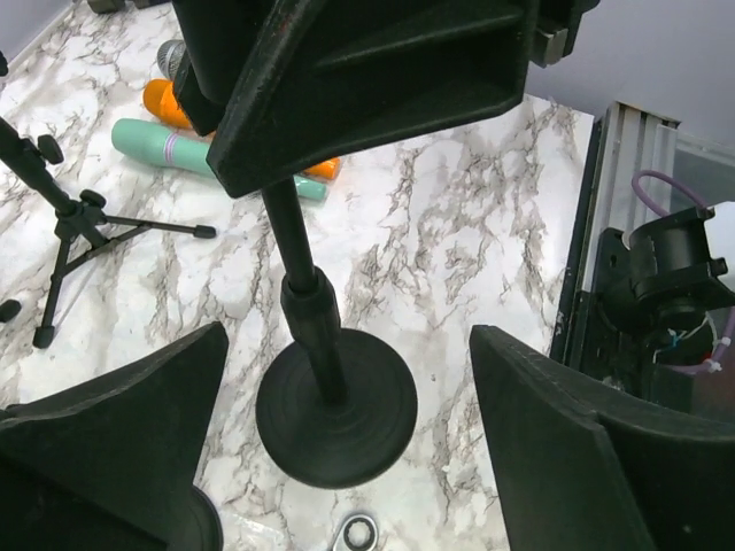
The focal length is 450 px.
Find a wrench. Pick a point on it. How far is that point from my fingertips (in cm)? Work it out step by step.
Where the fingertips would meet: pixel (351, 337), depth ~ 14.9 cm
Wrench: pixel (358, 530), depth ~ 38.2 cm
Forward = object depth - fingertip depth = 38.2 - 14.9 = 23.3 cm
Right of the fingertips ~ -0.4 cm
Down from the fingertips ~ 19.5 cm
Total distance = sqrt(forward**2 + right**2 + down**2) = sqrt(23.3**2 + (-0.4)**2 + 19.5**2) = 30.4 cm
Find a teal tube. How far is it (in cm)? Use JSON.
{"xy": [195, 148], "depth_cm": 48.5}
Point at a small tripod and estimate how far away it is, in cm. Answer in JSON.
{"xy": [70, 218], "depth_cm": 39.5}
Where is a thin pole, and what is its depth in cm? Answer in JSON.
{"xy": [301, 270], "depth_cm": 17.5}
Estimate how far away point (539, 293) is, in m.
0.489
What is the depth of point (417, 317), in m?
0.466
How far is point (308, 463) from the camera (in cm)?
27.9
